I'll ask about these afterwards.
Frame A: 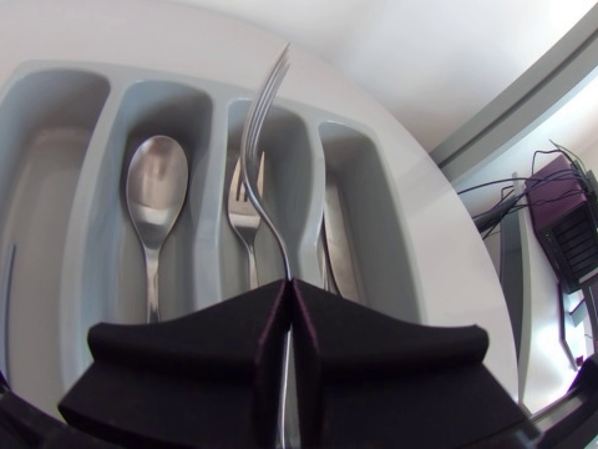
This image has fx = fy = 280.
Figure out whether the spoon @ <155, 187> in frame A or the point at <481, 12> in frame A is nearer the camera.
the spoon @ <155, 187> in frame A
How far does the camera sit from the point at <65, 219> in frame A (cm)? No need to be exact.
13 cm
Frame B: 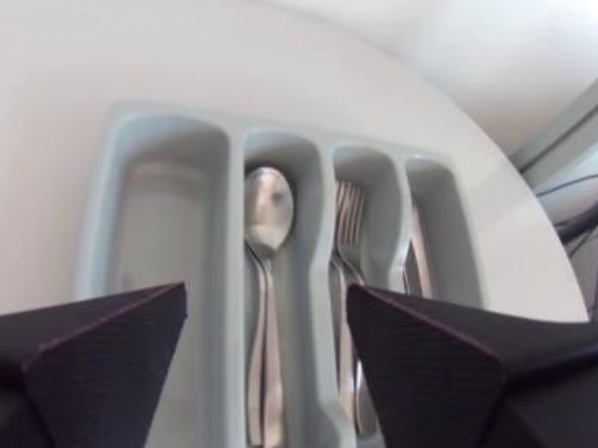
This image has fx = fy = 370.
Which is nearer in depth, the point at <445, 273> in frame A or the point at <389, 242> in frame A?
the point at <389, 242> in frame A
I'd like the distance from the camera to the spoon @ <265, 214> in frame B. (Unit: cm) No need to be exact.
26 cm
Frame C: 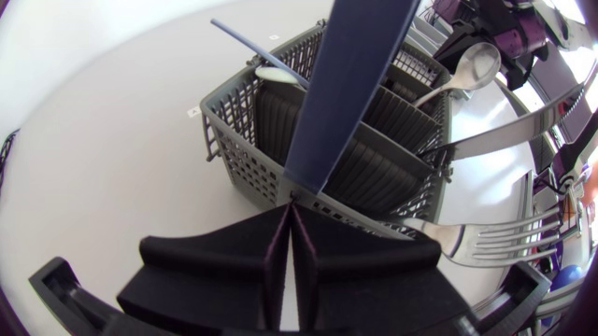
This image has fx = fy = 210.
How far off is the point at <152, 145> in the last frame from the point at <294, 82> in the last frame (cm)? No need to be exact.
19 cm
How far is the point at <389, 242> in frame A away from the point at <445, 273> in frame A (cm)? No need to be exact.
14 cm
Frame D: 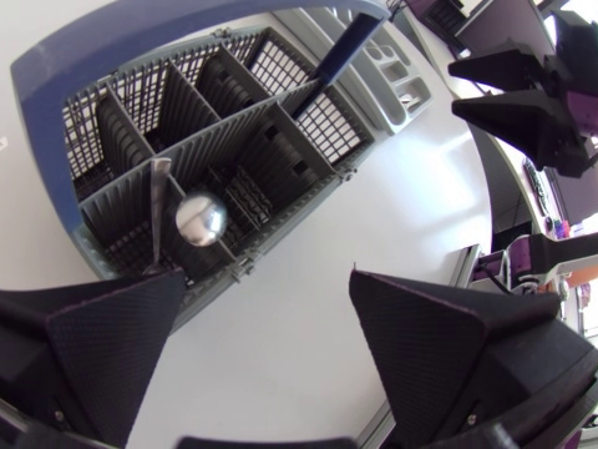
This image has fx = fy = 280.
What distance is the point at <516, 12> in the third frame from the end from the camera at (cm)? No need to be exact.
46 cm
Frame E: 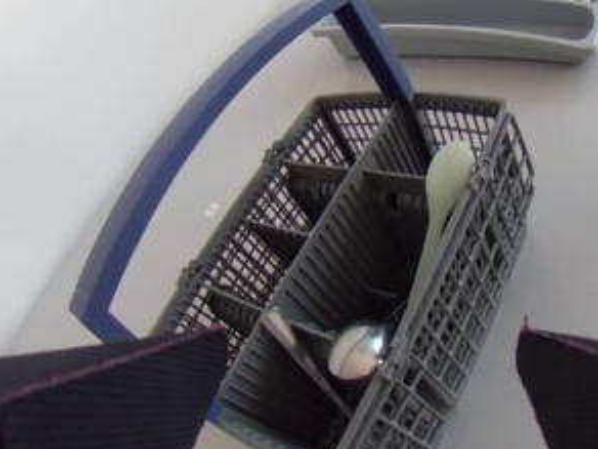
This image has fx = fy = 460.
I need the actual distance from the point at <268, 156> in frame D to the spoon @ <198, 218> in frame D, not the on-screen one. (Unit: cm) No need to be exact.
11 cm
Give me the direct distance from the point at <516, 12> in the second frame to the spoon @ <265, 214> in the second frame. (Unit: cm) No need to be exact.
55 cm
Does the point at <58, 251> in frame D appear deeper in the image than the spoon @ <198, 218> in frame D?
yes
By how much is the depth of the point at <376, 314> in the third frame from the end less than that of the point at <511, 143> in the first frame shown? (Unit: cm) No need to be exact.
29 cm
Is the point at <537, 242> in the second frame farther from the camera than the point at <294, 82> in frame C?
yes
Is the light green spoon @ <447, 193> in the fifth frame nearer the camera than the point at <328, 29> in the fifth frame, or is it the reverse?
the light green spoon @ <447, 193> in the fifth frame
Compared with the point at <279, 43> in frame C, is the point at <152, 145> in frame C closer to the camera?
yes
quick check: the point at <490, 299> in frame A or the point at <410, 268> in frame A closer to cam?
the point at <410, 268> in frame A
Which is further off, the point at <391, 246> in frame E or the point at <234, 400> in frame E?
the point at <391, 246> in frame E
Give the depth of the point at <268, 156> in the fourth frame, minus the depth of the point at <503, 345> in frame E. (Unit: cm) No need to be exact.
-5 cm
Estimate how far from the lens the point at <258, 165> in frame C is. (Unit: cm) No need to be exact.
14 cm
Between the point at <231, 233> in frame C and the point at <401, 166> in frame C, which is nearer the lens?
the point at <231, 233> in frame C
